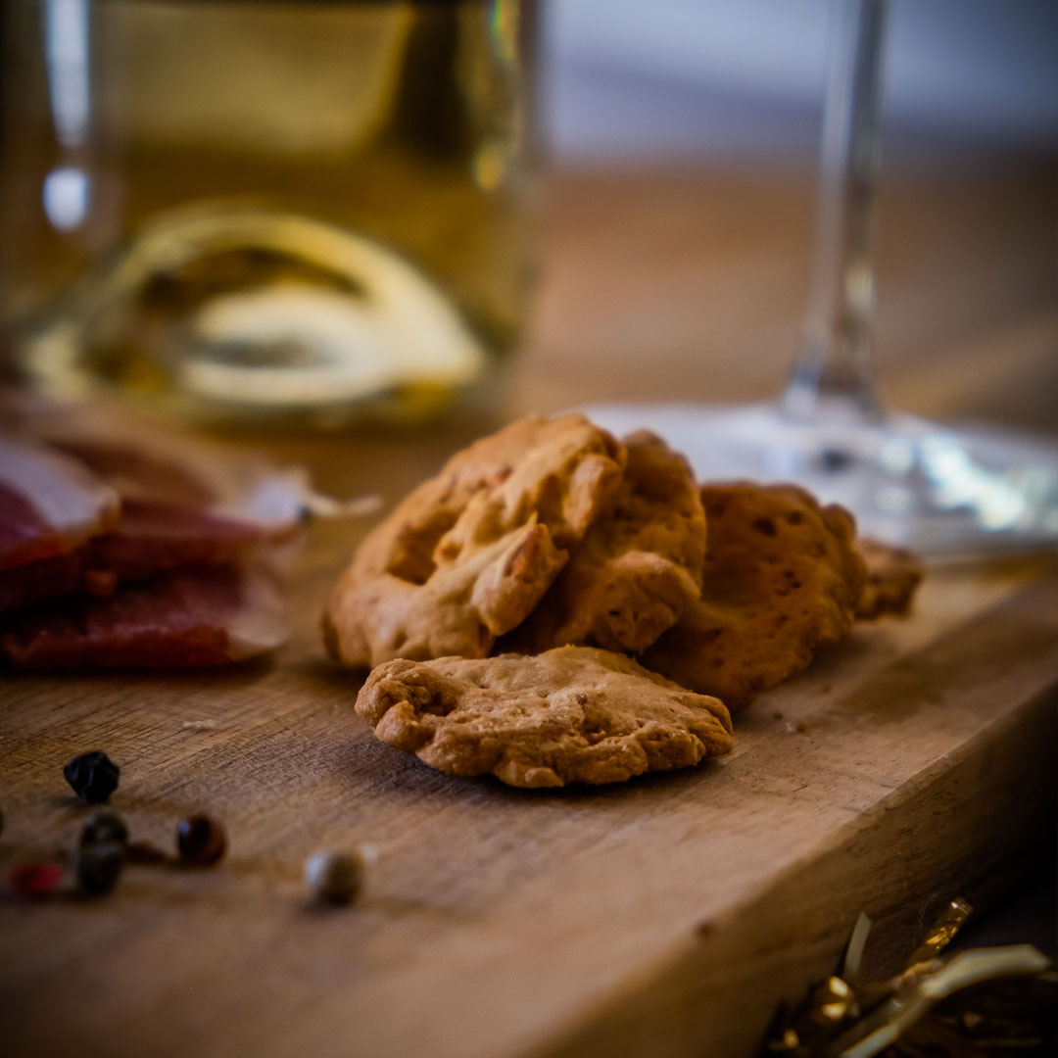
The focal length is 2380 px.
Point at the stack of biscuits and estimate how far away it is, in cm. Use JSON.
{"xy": [594, 605], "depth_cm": 28.0}
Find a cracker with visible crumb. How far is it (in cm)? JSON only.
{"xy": [473, 544], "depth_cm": 29.0}
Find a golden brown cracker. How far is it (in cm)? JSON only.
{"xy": [544, 716], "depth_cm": 26.2}
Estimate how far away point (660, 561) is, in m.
0.278
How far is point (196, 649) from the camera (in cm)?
29.7
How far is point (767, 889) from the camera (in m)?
0.239
